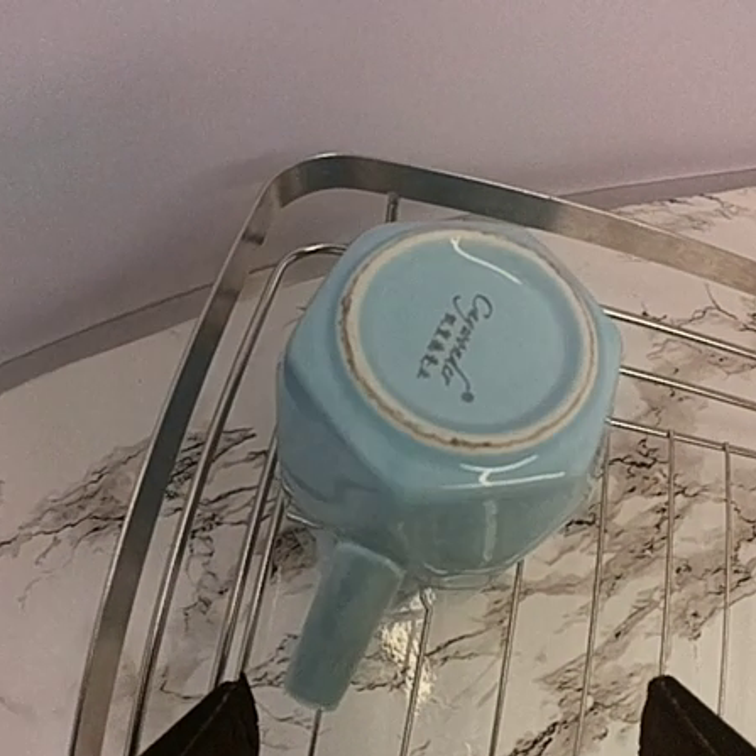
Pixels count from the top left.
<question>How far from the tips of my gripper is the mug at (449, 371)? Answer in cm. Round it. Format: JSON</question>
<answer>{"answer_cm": 6}</answer>
